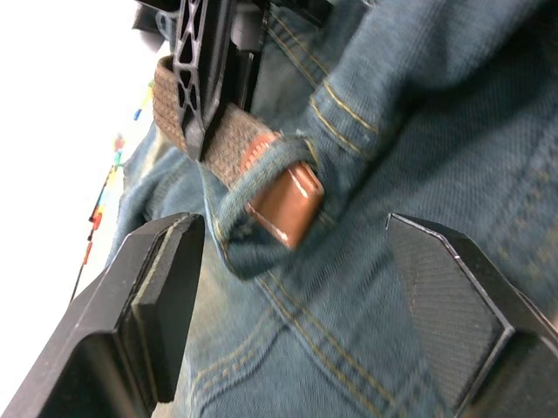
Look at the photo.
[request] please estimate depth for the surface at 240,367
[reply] 15.3 centimetres
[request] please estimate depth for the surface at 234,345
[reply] 16.4 centimetres
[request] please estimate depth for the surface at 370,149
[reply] 10.9 centimetres
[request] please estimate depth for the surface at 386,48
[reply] 9.7 centimetres
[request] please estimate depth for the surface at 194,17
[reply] 12.3 centimetres
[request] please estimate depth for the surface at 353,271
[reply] 11.4 centimetres
